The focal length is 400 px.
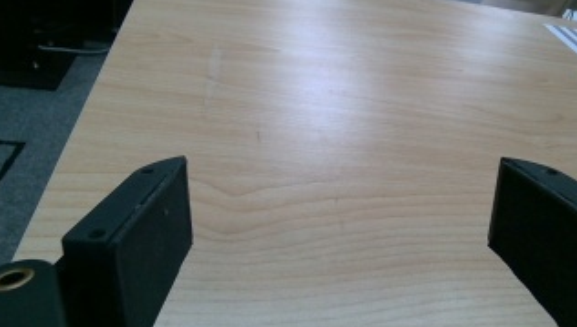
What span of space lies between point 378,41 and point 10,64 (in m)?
1.32

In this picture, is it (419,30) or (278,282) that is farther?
(419,30)

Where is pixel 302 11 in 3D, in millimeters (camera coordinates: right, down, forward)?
(14, -153, 397)

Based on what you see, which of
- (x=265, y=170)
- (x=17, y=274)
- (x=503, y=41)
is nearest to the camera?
(x=17, y=274)

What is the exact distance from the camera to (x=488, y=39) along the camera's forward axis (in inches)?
17.10

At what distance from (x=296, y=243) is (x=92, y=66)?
4.530 feet

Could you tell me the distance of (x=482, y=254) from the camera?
21.4cm

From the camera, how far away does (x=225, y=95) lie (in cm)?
27.8

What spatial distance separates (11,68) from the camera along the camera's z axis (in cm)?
126.1

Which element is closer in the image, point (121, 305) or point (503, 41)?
point (121, 305)

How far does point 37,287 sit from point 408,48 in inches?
14.91

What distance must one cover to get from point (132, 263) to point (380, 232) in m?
0.16

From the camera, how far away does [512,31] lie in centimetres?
46.3

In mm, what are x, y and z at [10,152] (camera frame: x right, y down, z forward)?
(-714, -29, 1045)

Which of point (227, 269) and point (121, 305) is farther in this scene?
point (227, 269)

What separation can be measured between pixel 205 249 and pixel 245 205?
3.3 cm

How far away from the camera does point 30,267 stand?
6.5cm

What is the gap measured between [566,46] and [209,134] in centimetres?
46.1

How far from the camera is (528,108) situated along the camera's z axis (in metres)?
0.34

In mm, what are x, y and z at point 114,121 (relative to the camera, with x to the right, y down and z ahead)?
(-104, -25, 241)

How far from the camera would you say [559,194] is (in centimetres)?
7.7

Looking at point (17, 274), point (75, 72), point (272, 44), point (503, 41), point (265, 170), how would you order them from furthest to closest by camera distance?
point (75, 72), point (503, 41), point (272, 44), point (265, 170), point (17, 274)

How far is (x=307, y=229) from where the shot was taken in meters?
0.21
